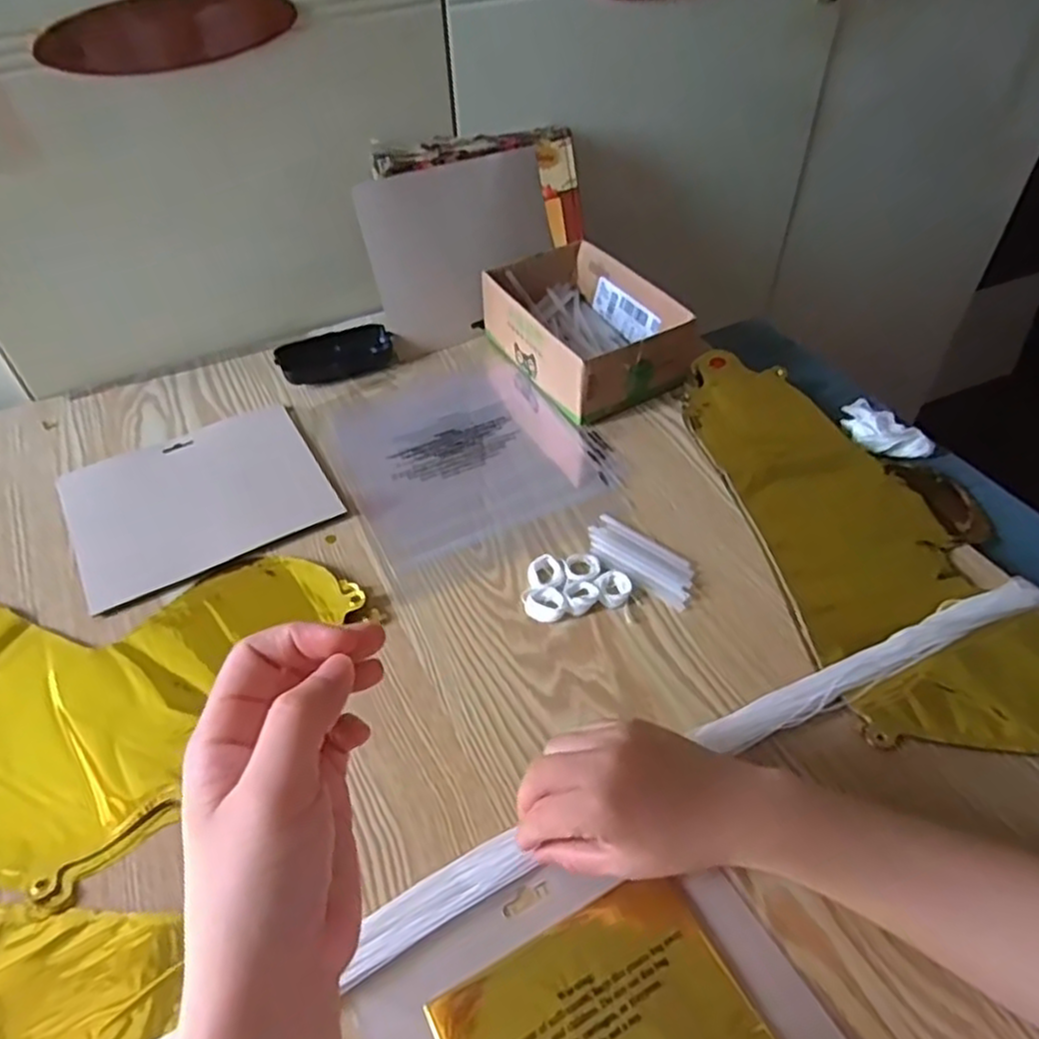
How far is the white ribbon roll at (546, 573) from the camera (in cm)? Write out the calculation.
Edge pixels: (527, 572), (565, 572)
Actual size ≈ 2.8 cm
Apparent size = 565 - 527 = 38 px
Focal length ≈ 720 px
Distance = focal length * actual size / apparent size = 720 * 2.8 / 38 = 53.1 cm
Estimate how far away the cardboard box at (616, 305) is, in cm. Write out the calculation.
Edge pixels: (520, 260), (657, 396)
Actual size ≈ 18.5 cm
Apparent size = sqrt((657 - 520)^2 + (396 - 260)^2) = 193 px
Distance = focal length * actual size / apparent size = 720 * 18.5 / 193 = 69.0 cm
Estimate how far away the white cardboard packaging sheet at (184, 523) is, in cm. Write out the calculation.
Edge pixels: (72, 550), (312, 451)
Actual size ≈ 21.2 cm
Apparent size = sqrt((312 - 72)^2 + (550 - 451)^2) = 260 px
Distance = focal length * actual size / apparent size = 720 * 21.2 / 260 = 58.7 cm
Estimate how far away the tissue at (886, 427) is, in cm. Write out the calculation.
Edge pixels: (844, 406), (927, 457)
Actual size ≈ 8.5 cm
Apparent size = sqrt((927 - 844)^2 + (457 - 406)^2) = 97 px
Distance = focal length * actual size / apparent size = 720 * 8.5 / 97 = 63.1 cm
